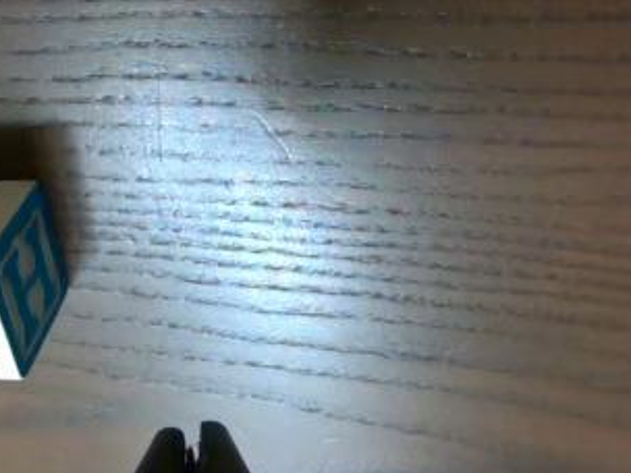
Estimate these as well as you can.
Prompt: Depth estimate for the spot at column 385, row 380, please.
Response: Approx. 16.4 cm

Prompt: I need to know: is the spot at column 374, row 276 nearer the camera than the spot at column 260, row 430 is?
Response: Yep

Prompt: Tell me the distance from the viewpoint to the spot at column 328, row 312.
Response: Approx. 15.3 cm

